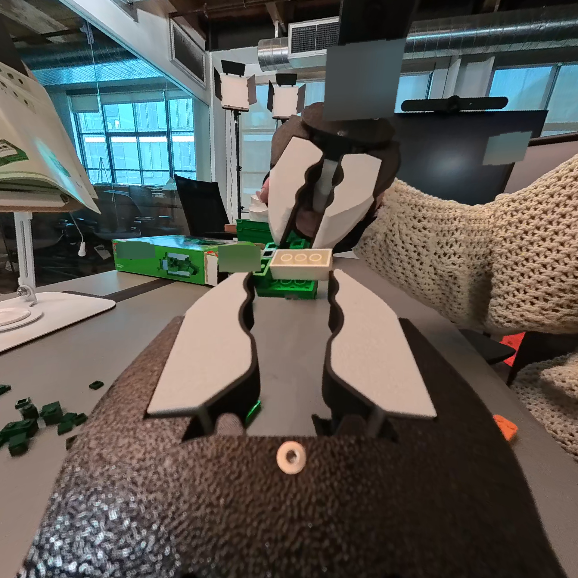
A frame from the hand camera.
1. How far is the point at (340,255) from me, looking through this camera in metres?
around 1.01 m
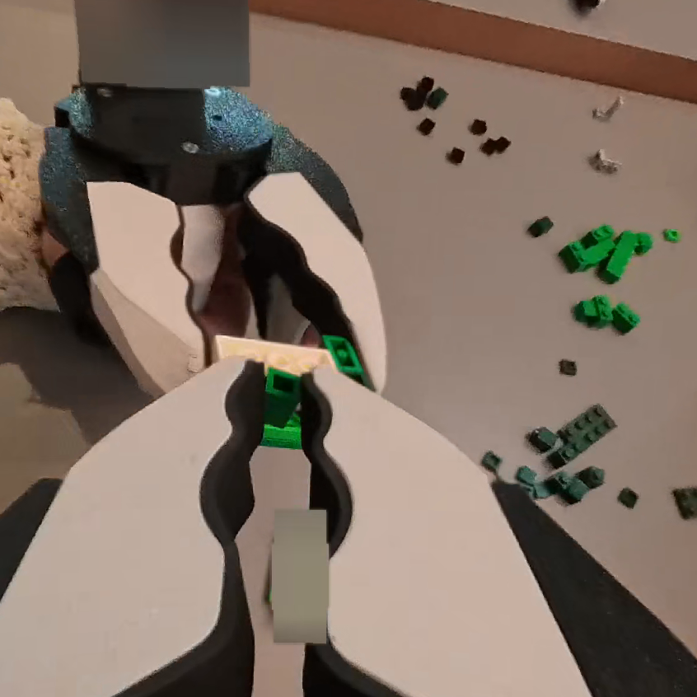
2. How far is the point at (198,355) from me, looking through this camera in metres?
around 0.17 m
